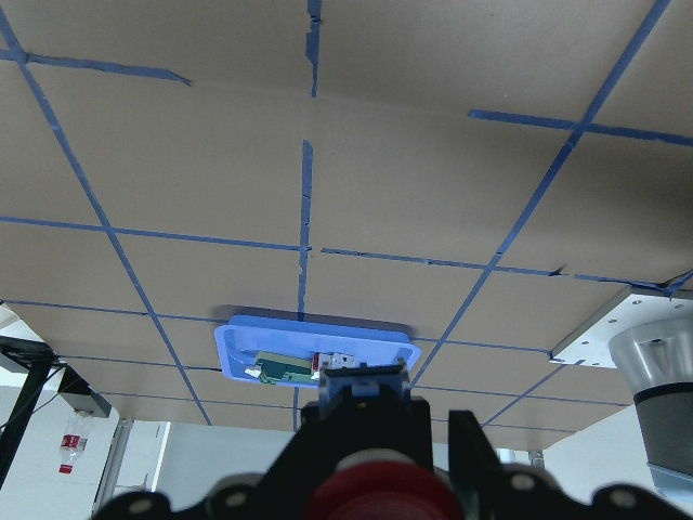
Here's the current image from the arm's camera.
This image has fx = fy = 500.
depth order the spot at pixel <543, 263> vs the spot at pixel <273, 183> - farther:
The spot at pixel <543, 263>.
farthest of the spot at pixel <246, 359> and the spot at pixel <169, 216>:
The spot at pixel <246, 359>.
depth to the spot at pixel <28, 352>:
117 cm.
the spot at pixel <514, 25> z-depth:
36 cm.
range to the spot at pixel <658, 164>:
47 cm.
